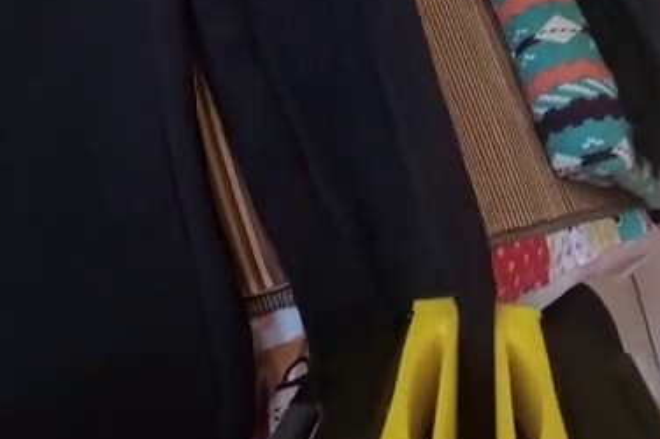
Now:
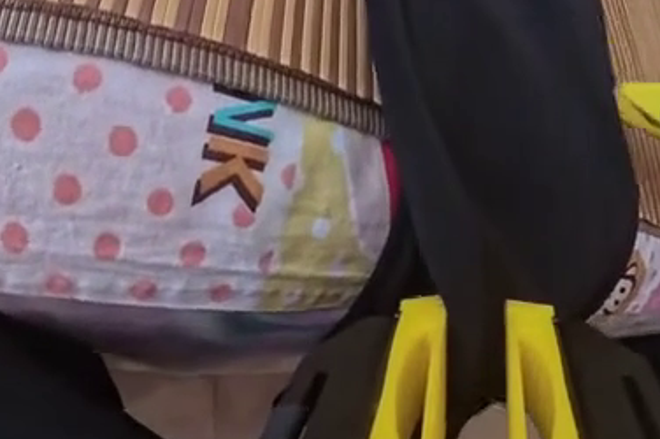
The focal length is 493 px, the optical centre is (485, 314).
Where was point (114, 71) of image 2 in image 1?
out of view
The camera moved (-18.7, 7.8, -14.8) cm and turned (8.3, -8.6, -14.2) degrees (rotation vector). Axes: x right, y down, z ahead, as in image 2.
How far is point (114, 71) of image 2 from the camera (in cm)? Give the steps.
Same point in image 1: out of view, so can't triangulate
Estimated depth ~ 11.9 cm
